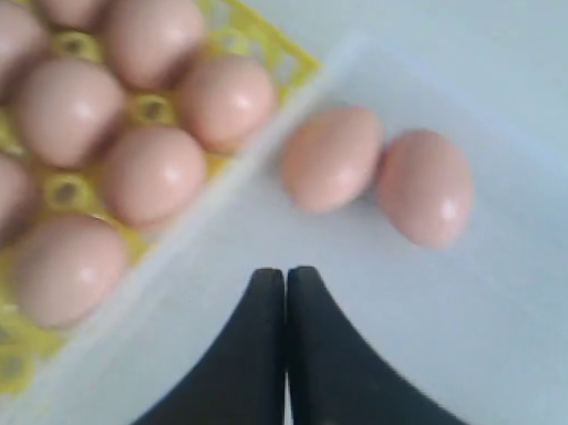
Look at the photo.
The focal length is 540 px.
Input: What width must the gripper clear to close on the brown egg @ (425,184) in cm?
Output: 4.2
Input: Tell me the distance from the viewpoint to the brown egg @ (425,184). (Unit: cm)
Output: 24.2
